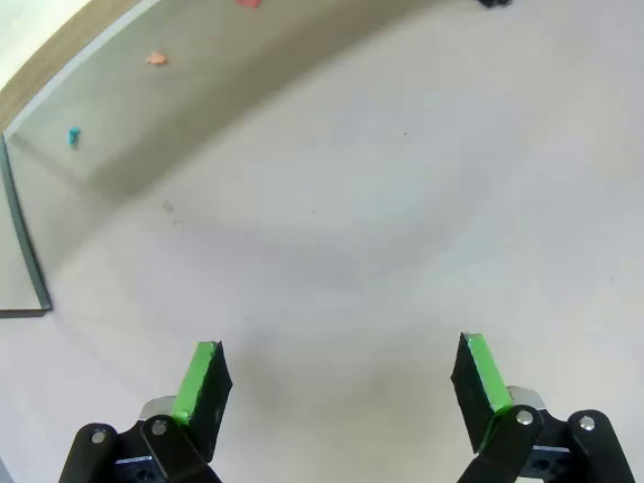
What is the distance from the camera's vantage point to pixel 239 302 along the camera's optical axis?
0.803 ft

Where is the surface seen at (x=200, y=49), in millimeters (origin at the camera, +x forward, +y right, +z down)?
(266, -90, -139)

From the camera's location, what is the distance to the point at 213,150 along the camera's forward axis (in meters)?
0.256

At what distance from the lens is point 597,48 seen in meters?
0.221

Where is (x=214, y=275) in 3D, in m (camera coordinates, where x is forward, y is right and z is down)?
(0.249, -0.067, 0.021)

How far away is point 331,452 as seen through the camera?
0.749 feet

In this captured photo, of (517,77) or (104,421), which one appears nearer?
(517,77)

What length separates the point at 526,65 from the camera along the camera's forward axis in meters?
0.229

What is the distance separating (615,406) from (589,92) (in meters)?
0.211

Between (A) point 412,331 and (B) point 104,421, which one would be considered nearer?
(A) point 412,331

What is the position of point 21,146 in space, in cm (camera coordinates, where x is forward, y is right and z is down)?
(28.9, -27.1, -8.5)

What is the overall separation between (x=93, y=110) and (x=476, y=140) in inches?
11.12

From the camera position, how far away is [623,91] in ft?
0.709

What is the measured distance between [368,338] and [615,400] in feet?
0.565

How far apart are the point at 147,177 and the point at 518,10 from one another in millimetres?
287

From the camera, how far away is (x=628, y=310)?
0.205 metres

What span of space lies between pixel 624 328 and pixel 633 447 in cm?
9.0

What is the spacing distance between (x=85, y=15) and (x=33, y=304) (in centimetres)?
26.4

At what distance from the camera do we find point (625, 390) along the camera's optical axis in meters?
0.201

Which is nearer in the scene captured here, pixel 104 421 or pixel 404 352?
pixel 404 352

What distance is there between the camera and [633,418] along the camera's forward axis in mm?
197
